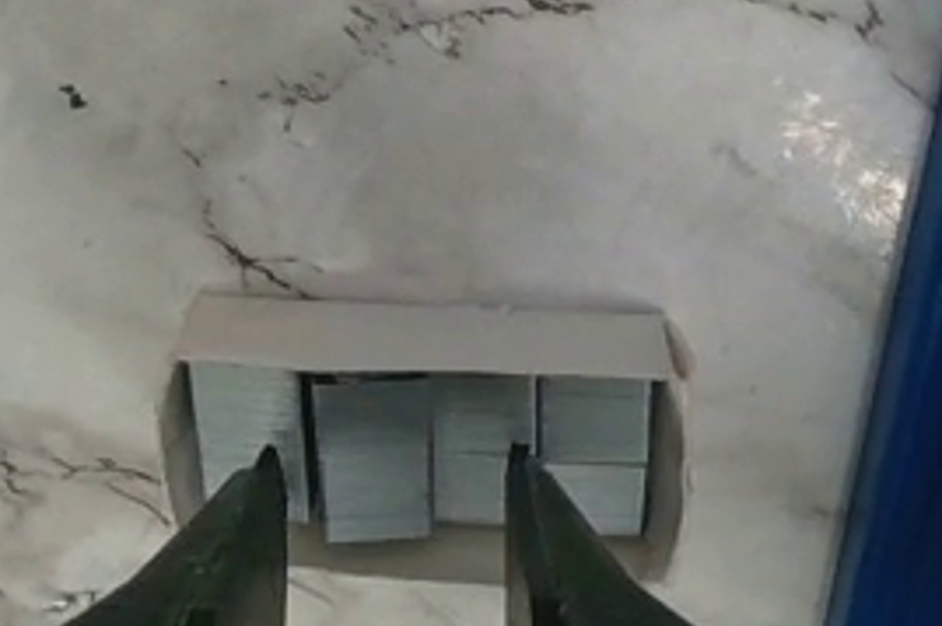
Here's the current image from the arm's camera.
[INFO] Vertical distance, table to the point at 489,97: 0 millimeters
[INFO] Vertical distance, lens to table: 133 millimeters
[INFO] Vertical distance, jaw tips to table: 19 millimeters
